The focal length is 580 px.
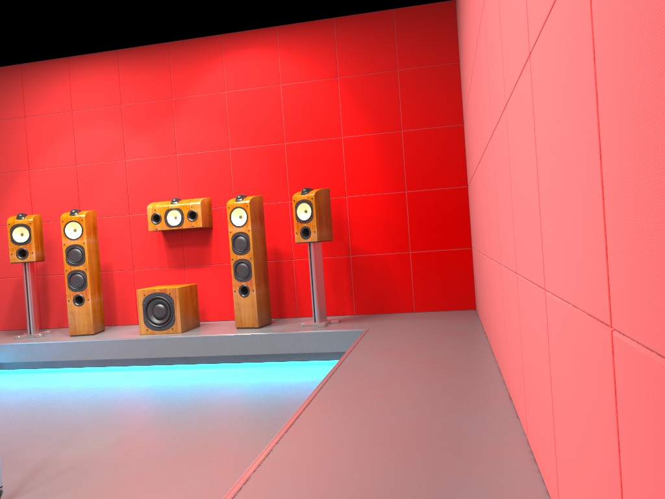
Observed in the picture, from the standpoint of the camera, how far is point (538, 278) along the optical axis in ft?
4.30

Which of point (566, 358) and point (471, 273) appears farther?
point (471, 273)

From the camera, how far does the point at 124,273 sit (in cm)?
526

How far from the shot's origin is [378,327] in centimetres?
412

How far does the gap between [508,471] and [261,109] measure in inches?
159

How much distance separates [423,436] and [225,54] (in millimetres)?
4113

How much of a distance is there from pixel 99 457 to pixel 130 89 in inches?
143

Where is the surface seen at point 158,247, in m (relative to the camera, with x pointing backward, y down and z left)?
(-5.19, -0.02, 1.57)

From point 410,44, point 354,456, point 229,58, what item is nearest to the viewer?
point 354,456

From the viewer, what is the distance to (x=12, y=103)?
5431 mm

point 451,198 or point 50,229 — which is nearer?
point 451,198

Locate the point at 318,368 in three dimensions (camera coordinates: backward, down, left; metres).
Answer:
(-4.07, 0.84, 0.10)

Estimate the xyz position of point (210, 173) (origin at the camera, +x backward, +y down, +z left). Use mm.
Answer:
(-5068, -671, 1071)

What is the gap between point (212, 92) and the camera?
5047mm

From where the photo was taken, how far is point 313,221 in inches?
170

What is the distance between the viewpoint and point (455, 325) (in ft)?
13.0

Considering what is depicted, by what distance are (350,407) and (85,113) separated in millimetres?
4301

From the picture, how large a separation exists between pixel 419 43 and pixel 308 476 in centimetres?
394

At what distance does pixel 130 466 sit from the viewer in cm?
242

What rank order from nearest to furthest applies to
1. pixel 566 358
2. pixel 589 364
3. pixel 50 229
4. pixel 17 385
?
pixel 589 364, pixel 566 358, pixel 17 385, pixel 50 229

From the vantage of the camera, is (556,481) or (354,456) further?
(354,456)

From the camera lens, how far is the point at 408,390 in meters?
2.37

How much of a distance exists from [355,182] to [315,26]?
1363 mm
